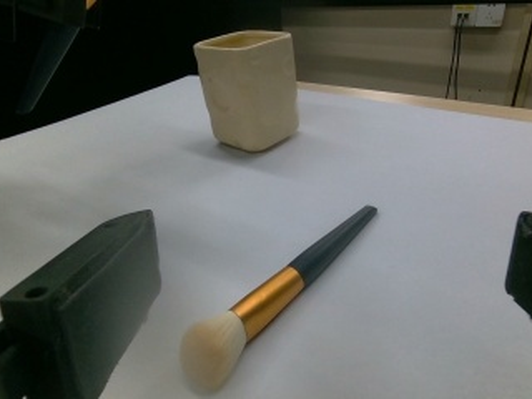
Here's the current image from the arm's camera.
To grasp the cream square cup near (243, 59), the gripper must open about 94 millimeters.
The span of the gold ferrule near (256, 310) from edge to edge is 19 millimeters.
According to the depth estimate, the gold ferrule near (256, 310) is 193 millimeters from the camera.
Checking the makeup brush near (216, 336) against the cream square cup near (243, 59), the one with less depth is the makeup brush.
